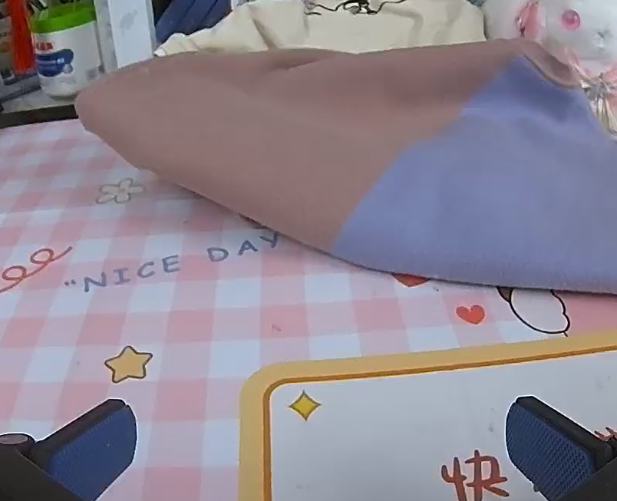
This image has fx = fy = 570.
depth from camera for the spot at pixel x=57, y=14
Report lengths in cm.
Approx. 57.2 centimetres
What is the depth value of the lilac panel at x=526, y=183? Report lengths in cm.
Approx. 36.4 centimetres
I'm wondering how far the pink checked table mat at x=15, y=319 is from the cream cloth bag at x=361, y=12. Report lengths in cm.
Approx. 42.1 centimetres
